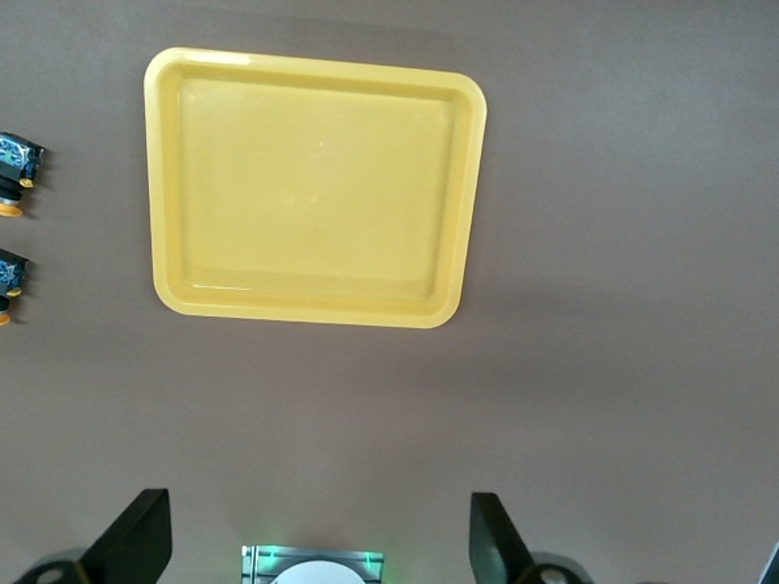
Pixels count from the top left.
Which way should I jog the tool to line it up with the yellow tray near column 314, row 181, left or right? left
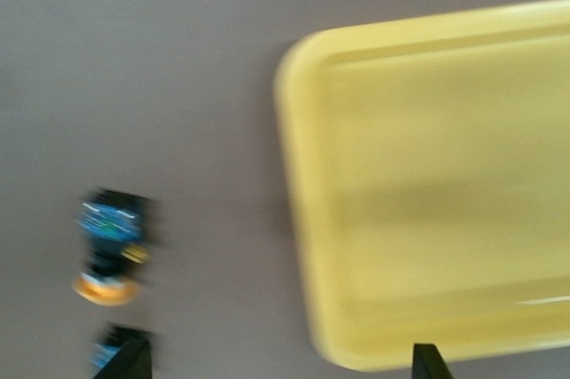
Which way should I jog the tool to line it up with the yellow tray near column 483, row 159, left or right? right
